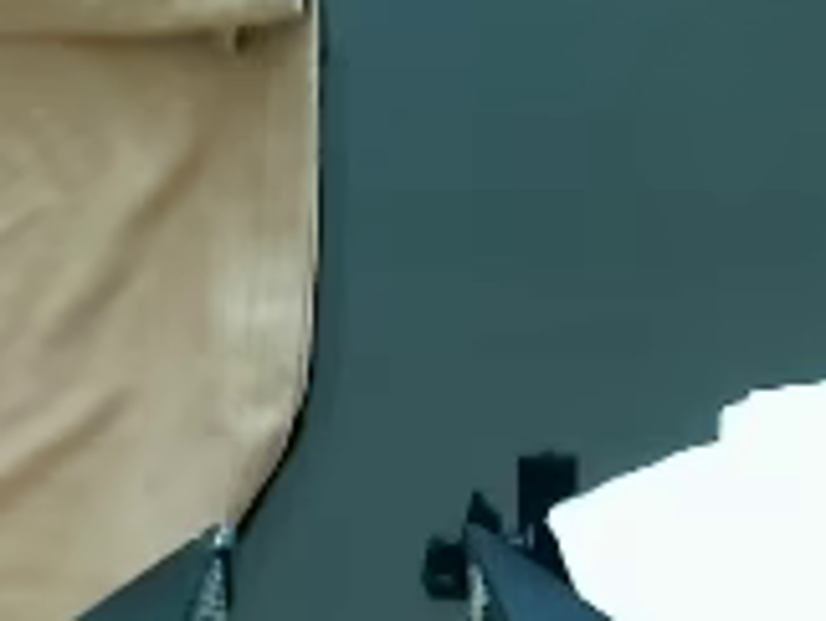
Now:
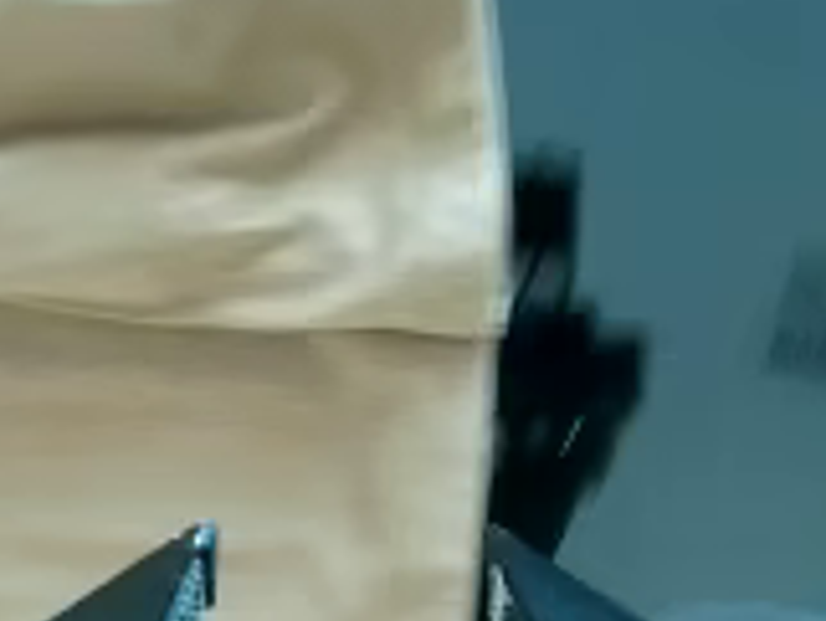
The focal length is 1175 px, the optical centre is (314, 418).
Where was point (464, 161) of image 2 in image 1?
[283, 113]
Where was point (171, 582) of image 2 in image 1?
on the gripper
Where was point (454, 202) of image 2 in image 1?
[282, 142]
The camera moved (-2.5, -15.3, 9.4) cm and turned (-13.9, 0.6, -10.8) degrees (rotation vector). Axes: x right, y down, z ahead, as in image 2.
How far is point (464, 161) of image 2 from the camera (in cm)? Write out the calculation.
Match in image 1: (283, 113)
Lens distortion: small
Corrected for the turn = (283, 113) rotated by (13.9, -0.6, 10.8) degrees = (359, -219)
Parallax in y = -219 - 161 = -380 px
Pixels from centre = -219 - 418 = -637 px
Depth = (focal length × move down - pixels from centre × move ahead) / parallax = (1175 × (-15.3) - (-637) × 9.4) / (-380) = (-17977.5 - (-5987.8)) / (-380) = -11989.7 / (-380) = 31.6 cm
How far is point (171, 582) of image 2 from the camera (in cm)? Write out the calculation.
Match in image 1: it moves with the camera, so can't triangulate
Estimated depth ≈ 14.3 cm
